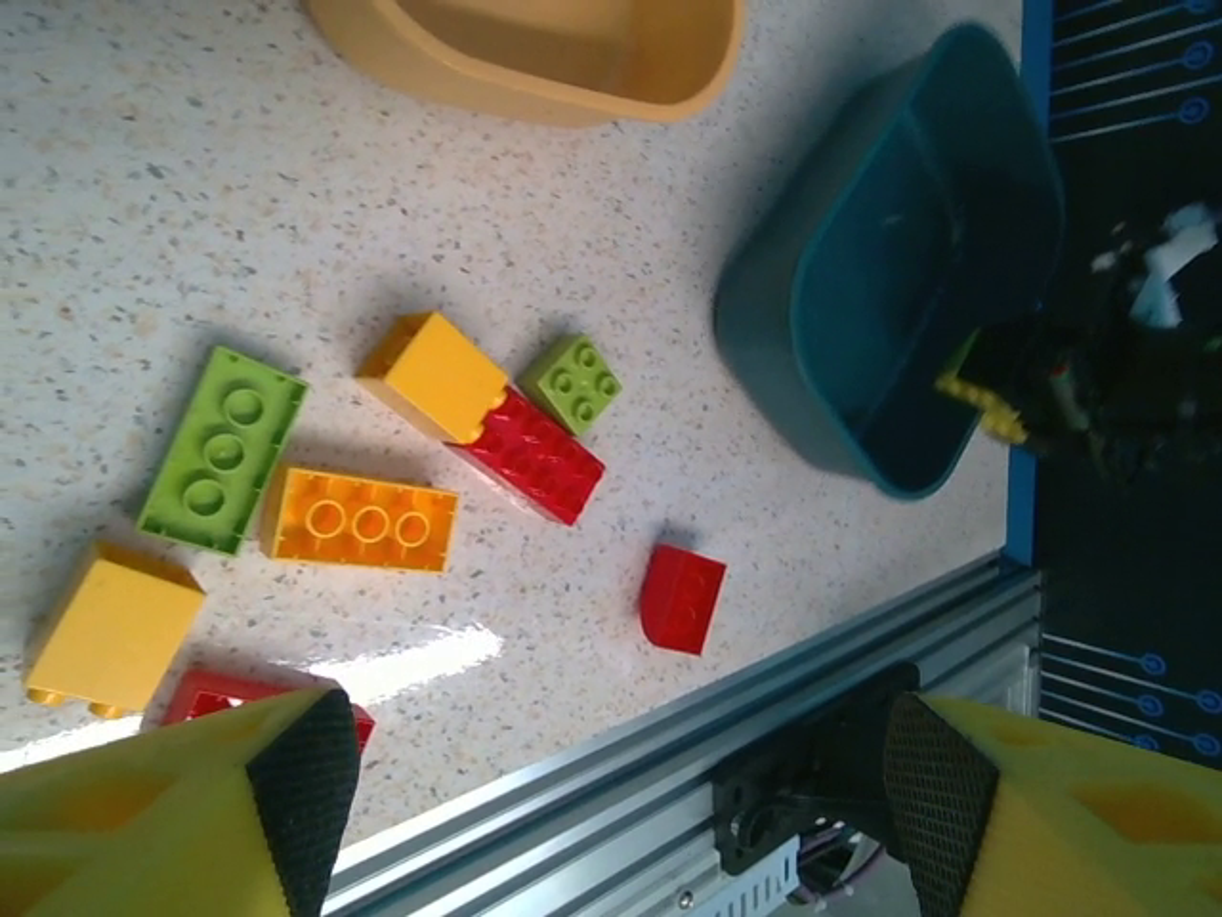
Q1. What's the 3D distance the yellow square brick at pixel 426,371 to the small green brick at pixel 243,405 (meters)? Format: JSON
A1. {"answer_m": 0.061}

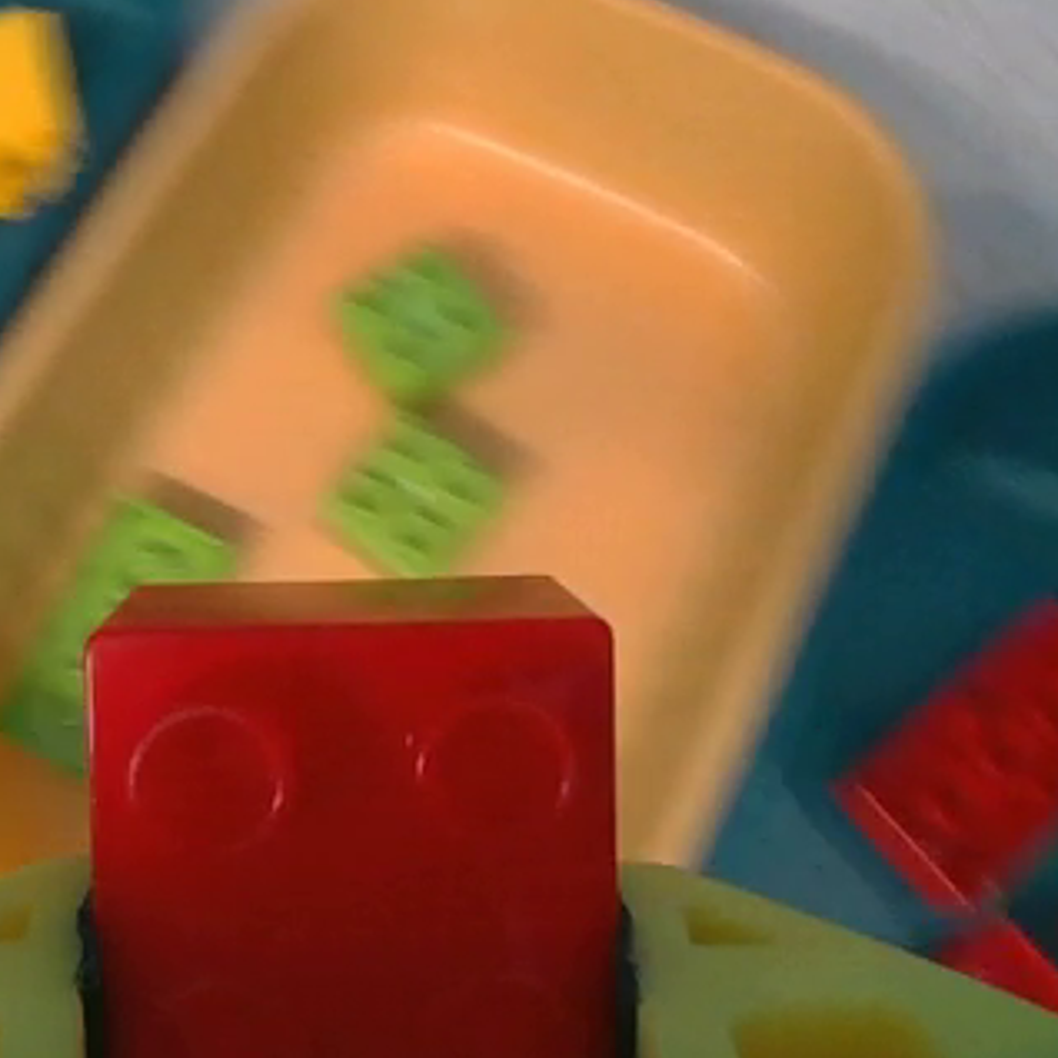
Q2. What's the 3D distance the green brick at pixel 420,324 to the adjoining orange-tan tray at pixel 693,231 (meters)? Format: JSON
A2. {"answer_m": 0.081}

